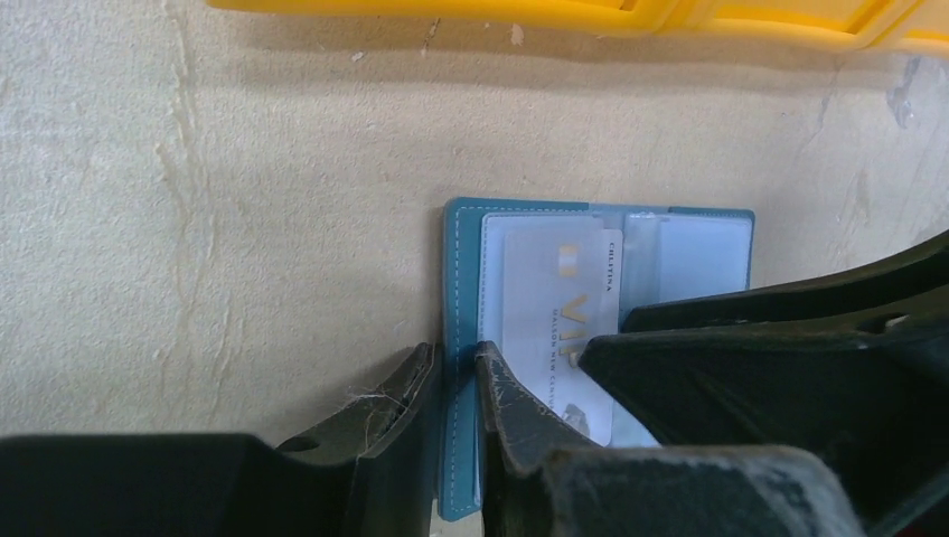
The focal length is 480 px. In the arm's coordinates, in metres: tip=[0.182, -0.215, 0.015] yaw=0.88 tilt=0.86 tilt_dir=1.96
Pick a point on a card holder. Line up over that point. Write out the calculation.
Card holder: at (683, 260)
Where the gripper would land: (454, 353)
Offset right in the picture ~ 0.105 m
Offset up in the picture ~ 0.026 m
Picture right, in the arm's axes = (cos(yaw), sin(yaw)) = (cos(0.88), sin(0.88)) = (0.637, 0.771)
Picture up, in the arm's axes = (-sin(yaw), cos(yaw)) = (-0.771, 0.637)
Move = offset right * picture right + offset up * picture up = 0.105 * (0.637, 0.771) + 0.026 * (-0.771, 0.637) = (0.047, 0.098) m
New position = tip + move = (0.182, -0.215) + (0.047, 0.098) = (0.229, -0.117) m
Distance to move = sqrt(0.047**2 + 0.098**2) = 0.109 m
Lined up to begin with (within 0.02 m)? 0.109 >= 0.02, so no
